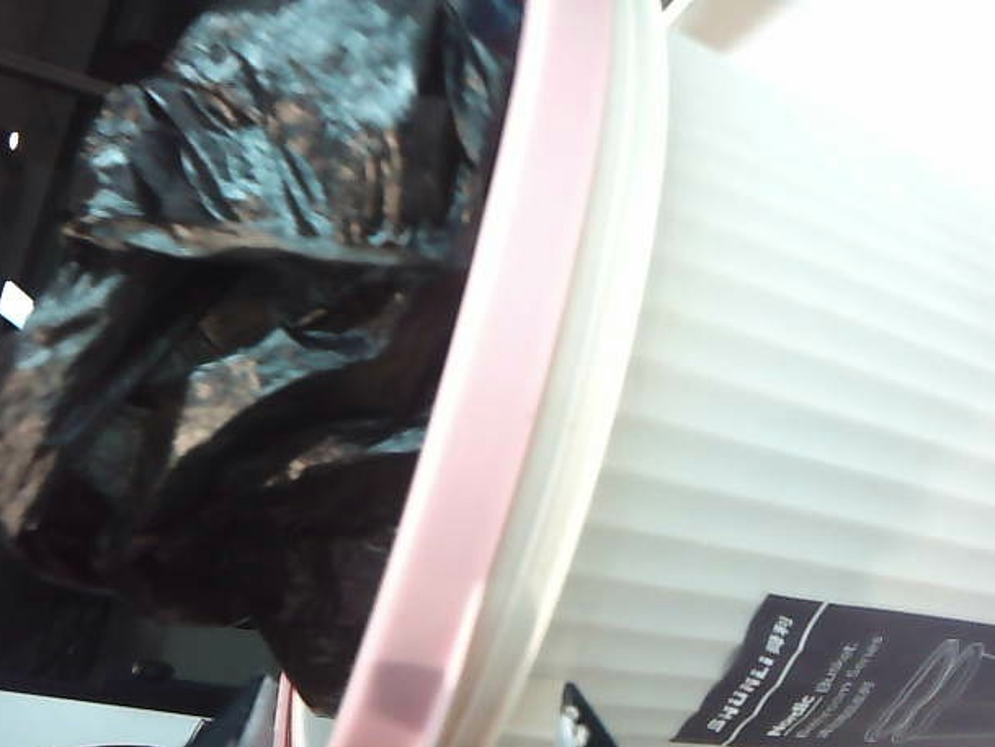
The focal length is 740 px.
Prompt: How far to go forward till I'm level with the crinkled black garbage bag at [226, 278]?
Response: 0.060 m.

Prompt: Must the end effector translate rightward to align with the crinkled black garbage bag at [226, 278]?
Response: No.

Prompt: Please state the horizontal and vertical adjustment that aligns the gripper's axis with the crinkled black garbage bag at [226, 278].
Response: 0.038 m left, 0.029 m up.

